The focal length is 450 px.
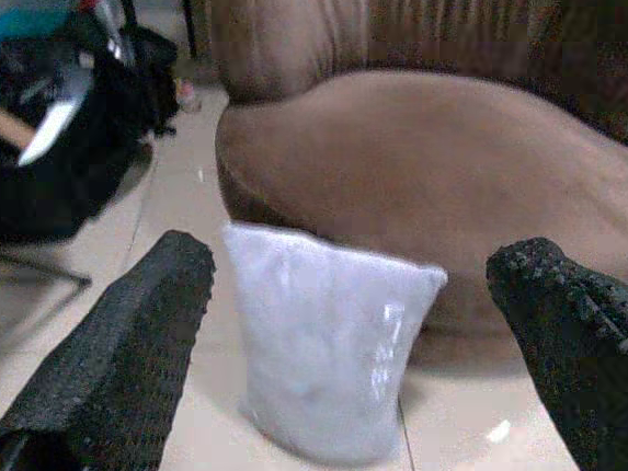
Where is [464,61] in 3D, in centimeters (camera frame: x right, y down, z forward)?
(29.3, -33.9, 85.1)

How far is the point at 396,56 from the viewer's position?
2.816ft

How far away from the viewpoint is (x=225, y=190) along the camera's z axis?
713 mm

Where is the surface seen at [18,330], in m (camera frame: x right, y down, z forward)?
(-0.571, 0.183, 0.845)

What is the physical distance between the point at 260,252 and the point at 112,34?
0.998m

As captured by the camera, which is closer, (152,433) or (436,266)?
(152,433)

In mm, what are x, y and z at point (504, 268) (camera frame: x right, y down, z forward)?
(42, 7, 97)

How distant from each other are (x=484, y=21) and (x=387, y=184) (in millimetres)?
462

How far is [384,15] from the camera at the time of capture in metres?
0.815

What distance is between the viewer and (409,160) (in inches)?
23.55

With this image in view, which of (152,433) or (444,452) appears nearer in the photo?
(152,433)

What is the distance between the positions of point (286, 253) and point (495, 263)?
421 millimetres

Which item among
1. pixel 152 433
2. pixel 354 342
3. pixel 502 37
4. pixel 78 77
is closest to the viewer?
pixel 152 433

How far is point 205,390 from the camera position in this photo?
0.761m

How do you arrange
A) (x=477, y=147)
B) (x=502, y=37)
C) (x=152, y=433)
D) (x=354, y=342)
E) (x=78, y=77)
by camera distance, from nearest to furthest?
(x=152, y=433), (x=354, y=342), (x=477, y=147), (x=502, y=37), (x=78, y=77)

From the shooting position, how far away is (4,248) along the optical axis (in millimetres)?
980

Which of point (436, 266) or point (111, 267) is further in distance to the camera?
point (111, 267)

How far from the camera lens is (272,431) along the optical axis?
2.121 ft

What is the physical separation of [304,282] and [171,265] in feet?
1.380

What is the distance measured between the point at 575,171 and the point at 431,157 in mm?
207

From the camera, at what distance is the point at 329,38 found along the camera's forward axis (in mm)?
791

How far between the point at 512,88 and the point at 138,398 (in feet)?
3.057

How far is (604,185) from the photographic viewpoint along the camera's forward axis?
60.1 cm
